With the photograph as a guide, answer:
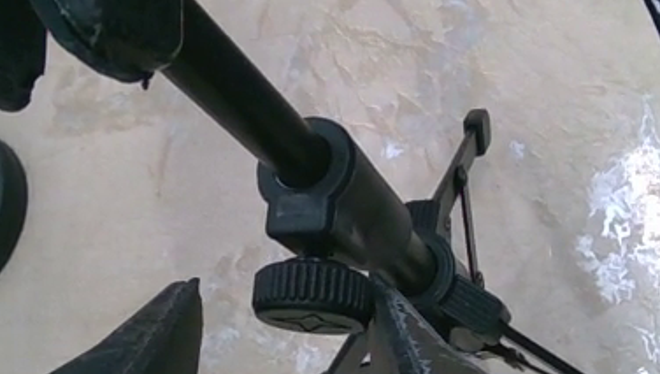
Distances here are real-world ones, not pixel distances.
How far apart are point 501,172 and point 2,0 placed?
0.873 ft

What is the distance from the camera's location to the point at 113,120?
15.28 inches

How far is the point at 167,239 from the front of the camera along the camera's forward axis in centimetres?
34.8

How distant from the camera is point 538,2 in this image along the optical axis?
349 mm

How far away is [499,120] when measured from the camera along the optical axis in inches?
12.93

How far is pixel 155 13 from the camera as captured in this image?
7.2 cm

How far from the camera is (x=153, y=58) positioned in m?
0.073

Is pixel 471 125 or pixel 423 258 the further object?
pixel 471 125

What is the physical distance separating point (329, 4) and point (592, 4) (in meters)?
0.127

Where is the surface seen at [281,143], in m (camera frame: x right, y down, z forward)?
(-0.008, -0.007, 0.119)

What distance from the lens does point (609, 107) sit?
317mm

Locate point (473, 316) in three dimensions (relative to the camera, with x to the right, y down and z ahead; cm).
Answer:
(3.7, 3.4, 19.6)

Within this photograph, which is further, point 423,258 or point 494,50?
point 494,50

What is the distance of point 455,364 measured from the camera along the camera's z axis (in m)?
0.102

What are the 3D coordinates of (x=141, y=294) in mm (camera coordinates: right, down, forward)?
(-85, 48, 340)

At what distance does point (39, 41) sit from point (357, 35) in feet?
0.987

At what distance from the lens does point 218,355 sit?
1.038 ft

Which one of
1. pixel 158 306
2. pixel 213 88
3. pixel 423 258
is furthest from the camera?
pixel 423 258

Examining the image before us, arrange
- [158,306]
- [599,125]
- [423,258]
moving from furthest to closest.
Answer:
[599,125], [423,258], [158,306]

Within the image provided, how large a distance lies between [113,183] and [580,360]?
22.9cm

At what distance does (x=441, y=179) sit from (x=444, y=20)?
3.33 inches

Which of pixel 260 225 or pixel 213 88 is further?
pixel 260 225

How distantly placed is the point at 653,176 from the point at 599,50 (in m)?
0.064
